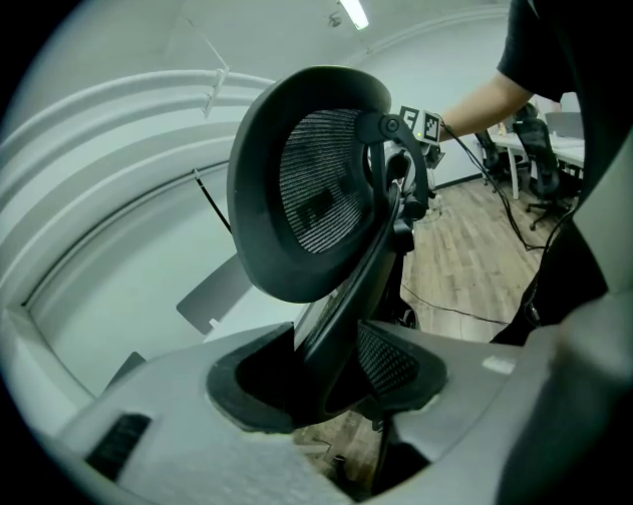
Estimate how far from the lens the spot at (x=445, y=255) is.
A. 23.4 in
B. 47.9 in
B. 47.9 in
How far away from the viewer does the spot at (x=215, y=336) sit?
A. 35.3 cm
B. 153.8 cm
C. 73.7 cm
C. 73.7 cm
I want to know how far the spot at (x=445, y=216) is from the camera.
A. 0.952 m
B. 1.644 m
B. 1.644 m
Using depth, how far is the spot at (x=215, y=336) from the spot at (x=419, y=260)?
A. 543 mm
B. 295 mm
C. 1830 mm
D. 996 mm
C. 1830 mm
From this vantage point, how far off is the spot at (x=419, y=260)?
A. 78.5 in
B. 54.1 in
B. 54.1 in
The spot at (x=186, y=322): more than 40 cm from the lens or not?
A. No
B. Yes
B. Yes
